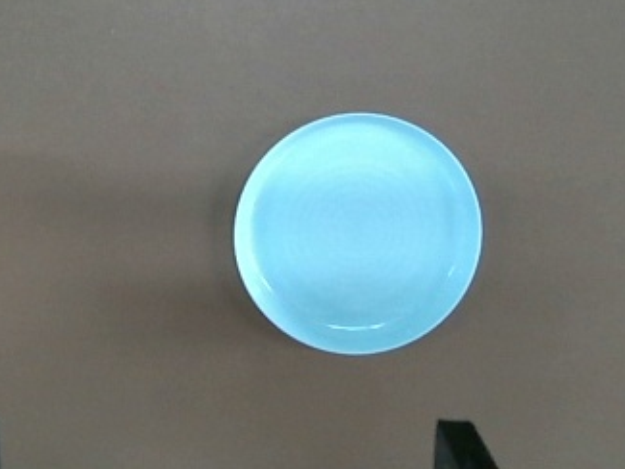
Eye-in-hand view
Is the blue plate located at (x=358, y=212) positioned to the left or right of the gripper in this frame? That's right.
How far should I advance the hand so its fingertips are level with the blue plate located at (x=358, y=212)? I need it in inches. 15.9 inches more.
